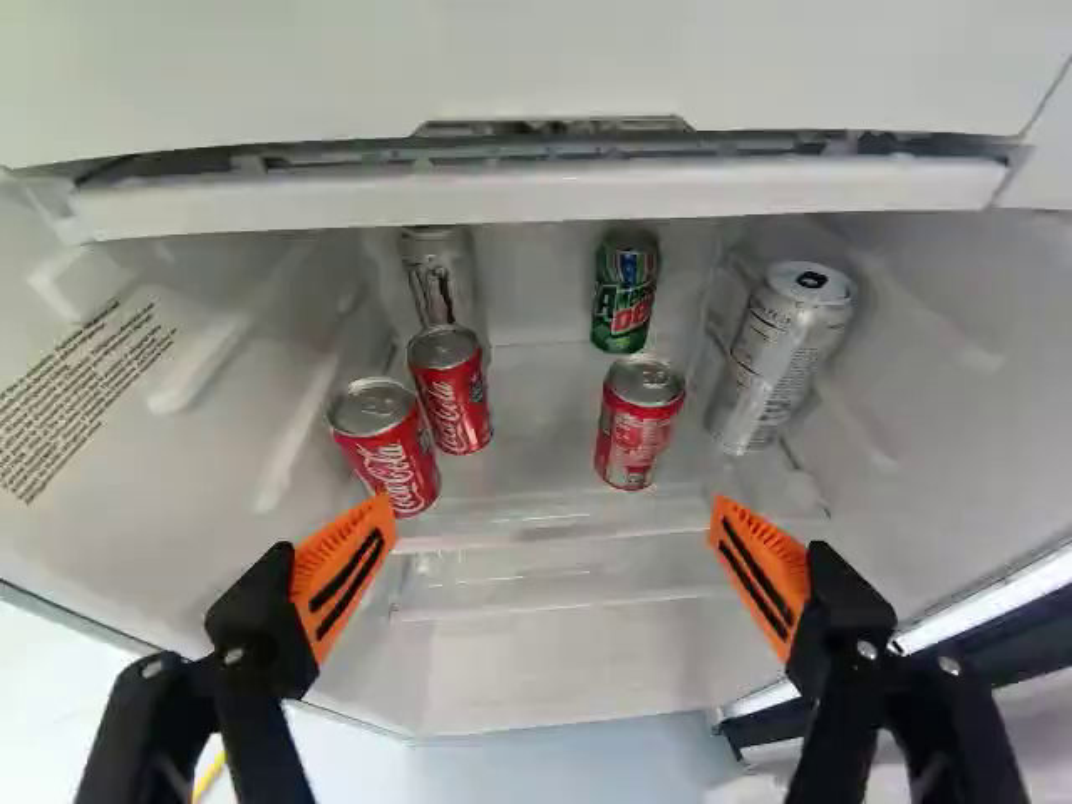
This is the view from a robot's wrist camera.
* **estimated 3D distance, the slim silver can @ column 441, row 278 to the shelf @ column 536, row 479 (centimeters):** 31.1
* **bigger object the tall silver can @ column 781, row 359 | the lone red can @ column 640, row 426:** tall silver can
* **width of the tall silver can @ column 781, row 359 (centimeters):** 6.4
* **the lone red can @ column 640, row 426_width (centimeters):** 5.2
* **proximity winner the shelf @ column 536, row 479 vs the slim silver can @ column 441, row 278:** slim silver can
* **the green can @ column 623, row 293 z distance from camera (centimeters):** 39.8
